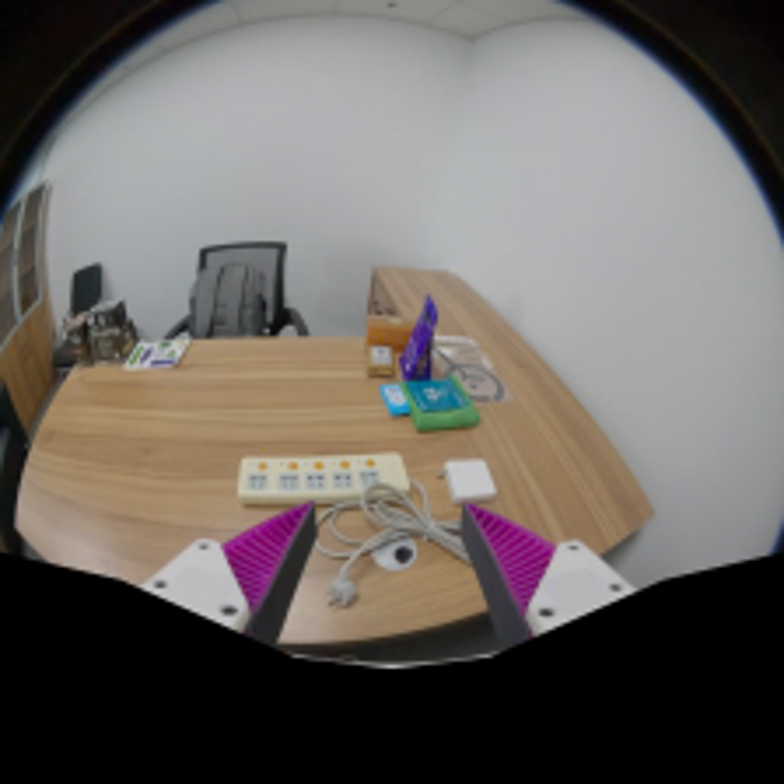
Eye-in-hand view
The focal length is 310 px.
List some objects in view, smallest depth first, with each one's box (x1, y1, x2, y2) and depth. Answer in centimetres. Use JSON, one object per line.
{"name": "white power strip", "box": [238, 452, 410, 504], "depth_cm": 42.3}
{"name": "coiled grey cable", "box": [315, 480, 469, 606], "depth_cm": 45.6}
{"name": "white square adapter", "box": [444, 458, 497, 504], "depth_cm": 49.9}
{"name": "blue card", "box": [378, 385, 410, 416], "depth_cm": 64.3}
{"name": "green tissue pack", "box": [402, 378, 480, 430], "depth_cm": 64.6}
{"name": "purple snack bag", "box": [399, 294, 438, 382], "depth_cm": 70.5}
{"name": "small brown box", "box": [368, 346, 396, 378], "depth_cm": 73.8}
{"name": "coiled grey cable", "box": [434, 346, 504, 402], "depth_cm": 81.2}
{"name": "grey backpack", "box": [189, 262, 266, 340], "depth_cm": 103.4}
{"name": "black office chair", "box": [164, 242, 308, 340], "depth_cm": 114.6}

